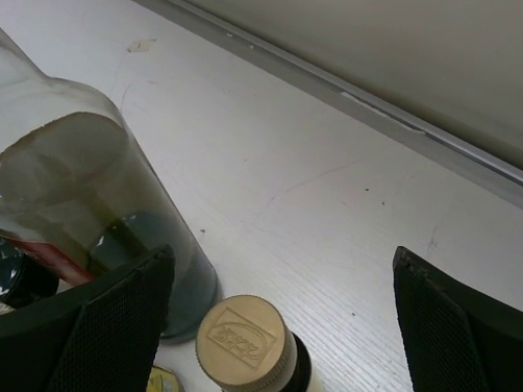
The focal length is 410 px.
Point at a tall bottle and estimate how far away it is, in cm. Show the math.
Pixel: (61, 178)
Endpoints: (21, 248), (118, 111)
Size in the image = √((118 − 21)² + (248 − 111)²) = 168 px
Real size ≈ 6.3 cm
Depth = focal length × real size / size in the image = 410 × 6.3 / 168 = 15.4 cm
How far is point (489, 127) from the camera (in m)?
0.35
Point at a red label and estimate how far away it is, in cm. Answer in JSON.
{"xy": [43, 251], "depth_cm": 15.4}
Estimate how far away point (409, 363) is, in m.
0.13
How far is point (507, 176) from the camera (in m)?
0.35
